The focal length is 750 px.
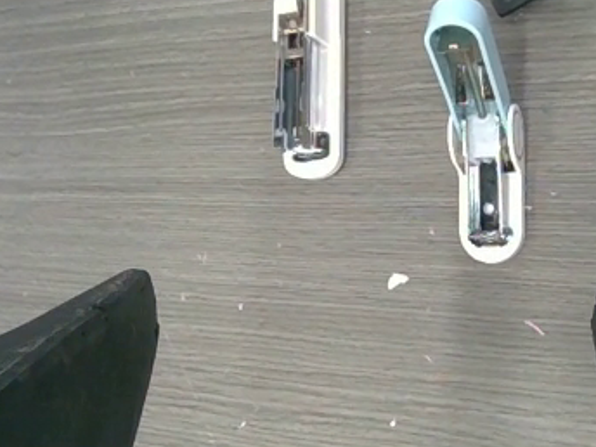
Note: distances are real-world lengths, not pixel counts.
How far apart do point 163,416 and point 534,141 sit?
22.8 cm

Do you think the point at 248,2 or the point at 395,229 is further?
the point at 248,2

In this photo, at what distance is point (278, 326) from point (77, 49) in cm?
20.5

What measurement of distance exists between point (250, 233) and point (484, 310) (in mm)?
124

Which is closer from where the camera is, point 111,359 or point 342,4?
point 111,359

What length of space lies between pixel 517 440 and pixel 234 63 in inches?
9.03

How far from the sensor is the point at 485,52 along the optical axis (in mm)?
269

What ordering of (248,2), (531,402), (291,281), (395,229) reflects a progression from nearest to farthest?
(531,402), (395,229), (291,281), (248,2)

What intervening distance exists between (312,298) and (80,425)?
242mm

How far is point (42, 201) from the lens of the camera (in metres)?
0.445

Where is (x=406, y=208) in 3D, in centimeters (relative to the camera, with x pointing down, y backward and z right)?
(-0.7, -33.9, 5.0)

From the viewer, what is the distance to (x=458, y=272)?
0.324 meters

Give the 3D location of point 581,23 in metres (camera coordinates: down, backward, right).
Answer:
(-0.086, -0.307, 0.122)

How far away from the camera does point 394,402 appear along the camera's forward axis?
1.092 ft

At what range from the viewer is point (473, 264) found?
321 mm

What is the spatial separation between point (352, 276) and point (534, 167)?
97mm

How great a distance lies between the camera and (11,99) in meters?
0.465

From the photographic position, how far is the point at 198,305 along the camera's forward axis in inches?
15.25

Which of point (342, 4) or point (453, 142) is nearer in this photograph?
point (453, 142)

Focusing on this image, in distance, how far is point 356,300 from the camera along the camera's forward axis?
346 millimetres

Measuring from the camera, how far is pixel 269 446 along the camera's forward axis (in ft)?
1.184

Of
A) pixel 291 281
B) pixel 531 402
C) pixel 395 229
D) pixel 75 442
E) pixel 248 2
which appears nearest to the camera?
pixel 75 442

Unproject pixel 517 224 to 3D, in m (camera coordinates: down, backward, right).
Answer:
(0.000, -0.306, 0.092)
